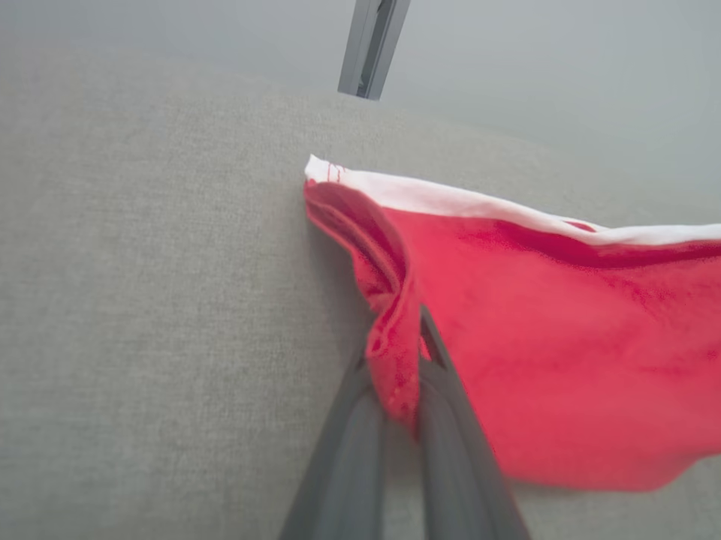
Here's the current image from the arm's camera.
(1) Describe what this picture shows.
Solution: A gripper's grey jaws are holding a fold of red fabric with a white edge over a plain grey surface.
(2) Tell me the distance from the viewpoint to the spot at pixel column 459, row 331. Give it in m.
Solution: 0.150 m
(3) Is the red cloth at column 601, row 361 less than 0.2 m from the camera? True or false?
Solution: true
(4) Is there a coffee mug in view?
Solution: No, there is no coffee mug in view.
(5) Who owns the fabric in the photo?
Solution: The photo can't tell me who owns it.
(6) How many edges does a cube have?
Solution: Twelve edges
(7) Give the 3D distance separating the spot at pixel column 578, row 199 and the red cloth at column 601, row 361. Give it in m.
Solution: 0.195 m
